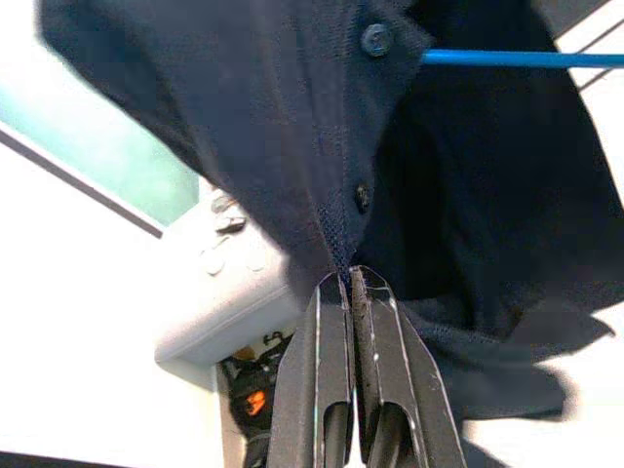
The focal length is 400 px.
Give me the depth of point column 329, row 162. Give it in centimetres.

10.1cm

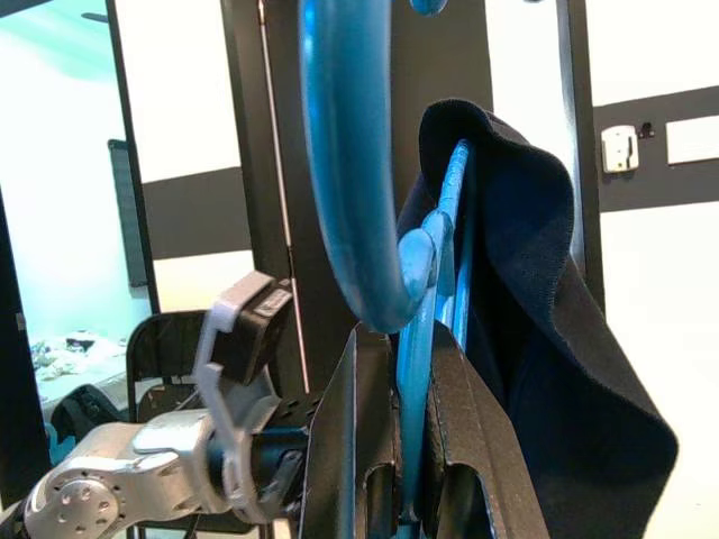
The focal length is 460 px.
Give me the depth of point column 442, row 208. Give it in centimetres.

10.9cm

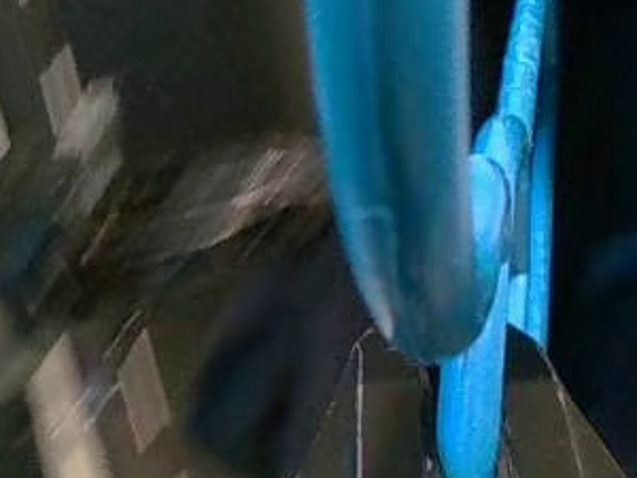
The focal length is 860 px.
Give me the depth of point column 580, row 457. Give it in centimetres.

7.7cm

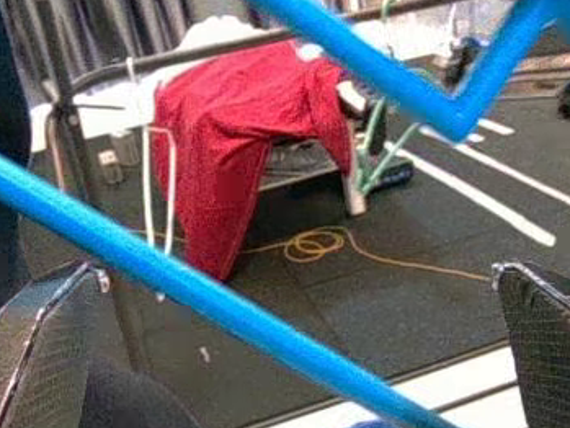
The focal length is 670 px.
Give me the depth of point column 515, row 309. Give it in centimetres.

10.6cm

